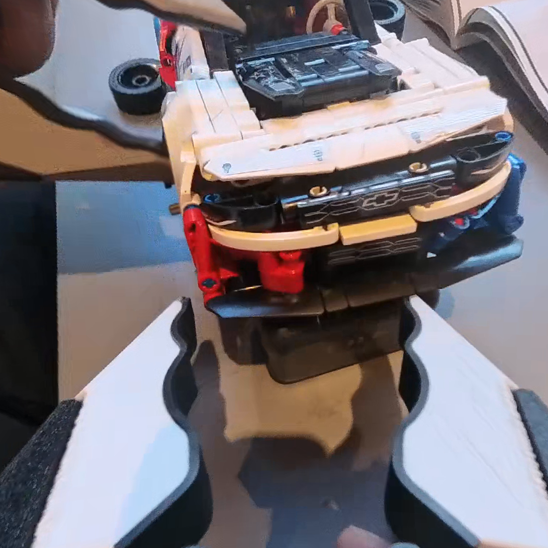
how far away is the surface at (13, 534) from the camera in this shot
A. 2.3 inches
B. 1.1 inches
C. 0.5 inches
A
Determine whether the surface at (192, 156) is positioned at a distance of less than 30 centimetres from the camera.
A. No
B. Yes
B
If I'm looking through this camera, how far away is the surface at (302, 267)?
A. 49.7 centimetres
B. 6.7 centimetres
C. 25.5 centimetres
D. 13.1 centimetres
D
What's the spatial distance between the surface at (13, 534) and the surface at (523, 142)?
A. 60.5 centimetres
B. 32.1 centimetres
B
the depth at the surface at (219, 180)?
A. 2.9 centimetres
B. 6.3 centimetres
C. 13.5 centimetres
C
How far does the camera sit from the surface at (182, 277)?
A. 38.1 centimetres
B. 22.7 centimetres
B
